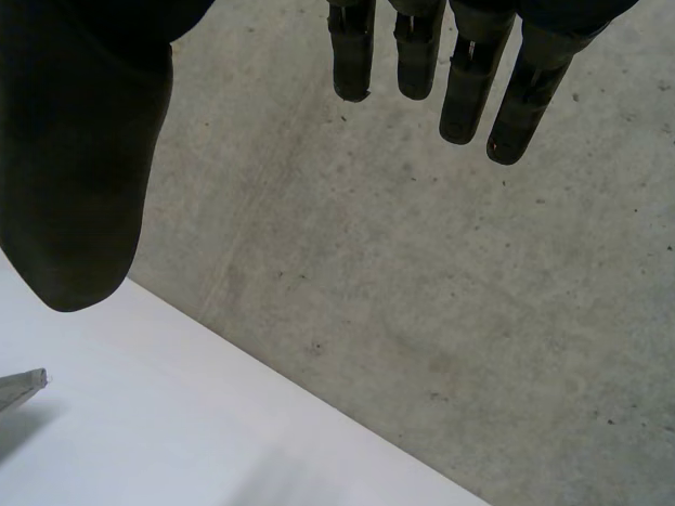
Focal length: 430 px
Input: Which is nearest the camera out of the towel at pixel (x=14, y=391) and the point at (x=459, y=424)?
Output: the towel at pixel (x=14, y=391)
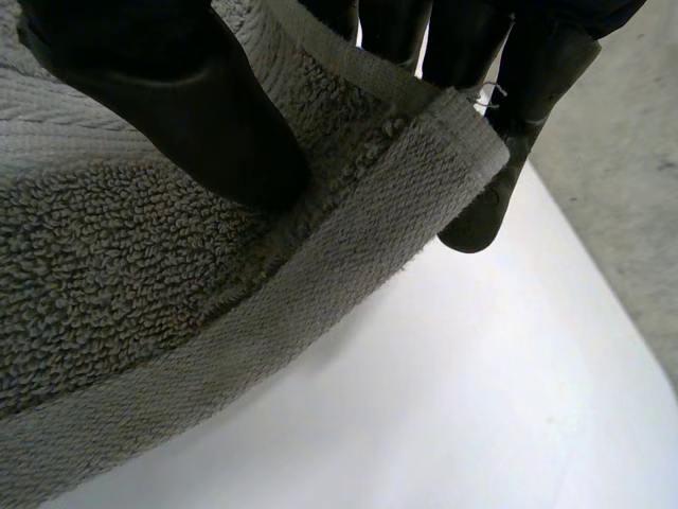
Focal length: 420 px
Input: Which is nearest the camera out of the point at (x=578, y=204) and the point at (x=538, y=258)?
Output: the point at (x=538, y=258)
